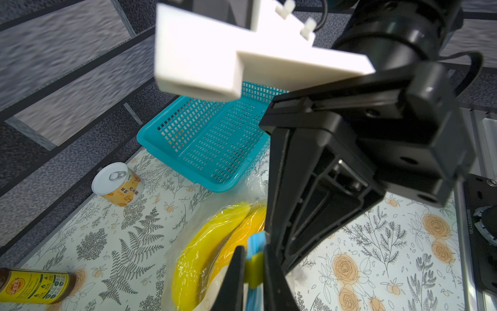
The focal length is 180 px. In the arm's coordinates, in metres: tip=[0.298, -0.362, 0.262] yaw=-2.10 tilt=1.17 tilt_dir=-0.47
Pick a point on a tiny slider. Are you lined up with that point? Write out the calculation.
Tiny slider: pixel (255, 266)
Where the gripper would land if lowered straight down: (251, 253)
Error right in the picture ≈ 0.003 m
Error up in the picture ≈ -0.007 m
Picture right, in the arm's axes = (cos(yaw), sin(yaw)) = (cos(-2.10), sin(-2.10)) = (-0.505, -0.863)
Picture up, in the arm's axes = (-sin(yaw), cos(yaw)) = (0.863, -0.505)
Move = error right × picture right + error up × picture up = 0.003 × (-0.505, -0.863) + (-0.007) × (0.863, -0.505) = (-0.008, 0.001) m
Target = tip + move = (0.298, -0.362) + (-0.008, 0.001) = (0.290, -0.361) m
Distance to move = √((-0.008)² + 0.001²) = 0.008 m
Lined up (within 0.02 m)? 0.008 < 0.02, so yes
